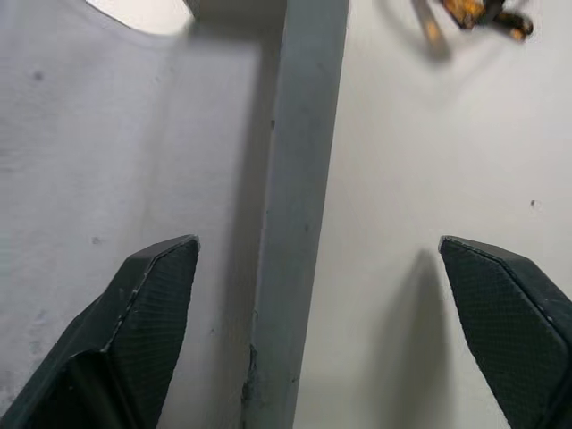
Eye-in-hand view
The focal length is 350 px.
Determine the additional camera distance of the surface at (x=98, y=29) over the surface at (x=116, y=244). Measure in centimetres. 2.6
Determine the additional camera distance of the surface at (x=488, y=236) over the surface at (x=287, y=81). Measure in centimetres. 3.3
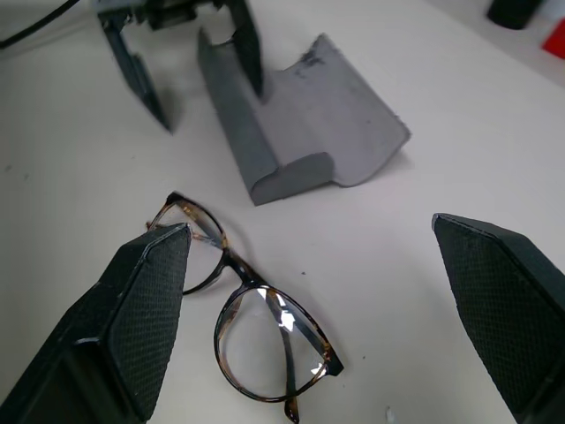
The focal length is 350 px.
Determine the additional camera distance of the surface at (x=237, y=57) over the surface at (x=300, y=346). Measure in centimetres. 12.1
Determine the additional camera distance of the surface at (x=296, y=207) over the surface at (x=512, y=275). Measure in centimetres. 17.3
